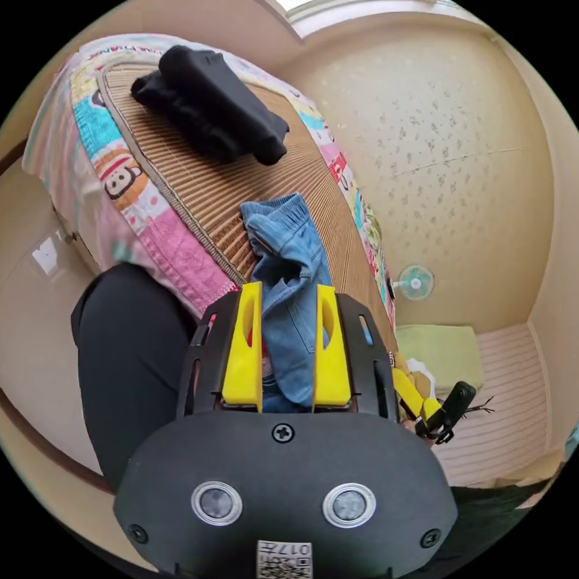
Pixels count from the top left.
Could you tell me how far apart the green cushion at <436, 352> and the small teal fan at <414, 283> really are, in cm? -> Around 106.2 centimeters, point to point.
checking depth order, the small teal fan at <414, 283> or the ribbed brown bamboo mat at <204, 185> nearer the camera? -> That's the ribbed brown bamboo mat.
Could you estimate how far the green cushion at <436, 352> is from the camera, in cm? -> Looks like 170.4 centimeters.
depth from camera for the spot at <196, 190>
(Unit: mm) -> The spot at <196, 190> sits about 200 millimeters away.
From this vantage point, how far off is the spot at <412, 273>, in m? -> It's 1.415 meters away.
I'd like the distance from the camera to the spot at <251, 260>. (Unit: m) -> Looks like 0.257 meters.
